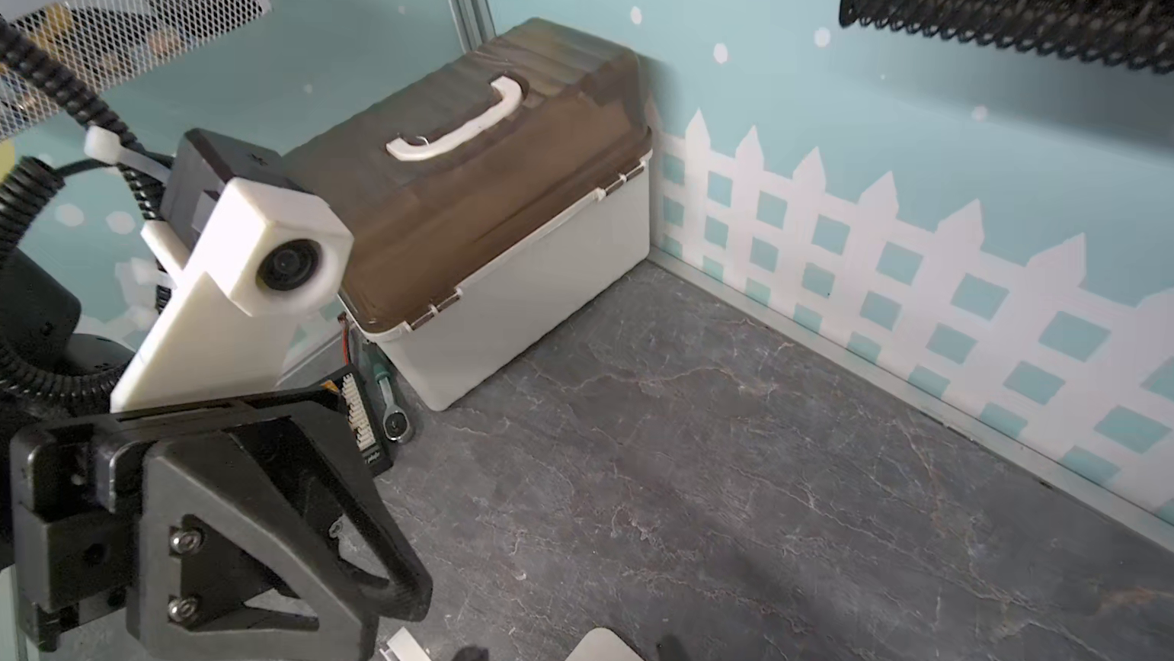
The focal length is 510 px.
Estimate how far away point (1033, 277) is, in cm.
36.0
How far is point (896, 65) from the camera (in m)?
0.348
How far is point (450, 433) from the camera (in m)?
0.527
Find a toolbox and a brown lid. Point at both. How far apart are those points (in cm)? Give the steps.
Toolbox: at (481, 178), depth ≈ 42.6 cm
Brown lid: at (440, 213), depth ≈ 41.7 cm
Difference in the image plane ≈ 4.4 cm
Depth difference = 42.6 − 41.7 = 0.9 cm
Distance = √(difference in the image plane² + depth difference²) = √(4.4² + 0.9²) = 4.5 cm
